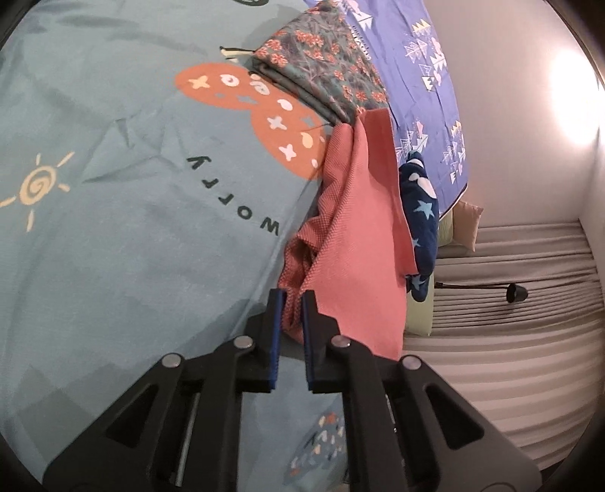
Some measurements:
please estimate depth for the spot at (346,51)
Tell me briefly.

Estimated at 260 mm.

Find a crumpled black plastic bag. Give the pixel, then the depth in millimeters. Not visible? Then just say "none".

none

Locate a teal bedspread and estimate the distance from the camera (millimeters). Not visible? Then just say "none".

(114,189), 86 mm

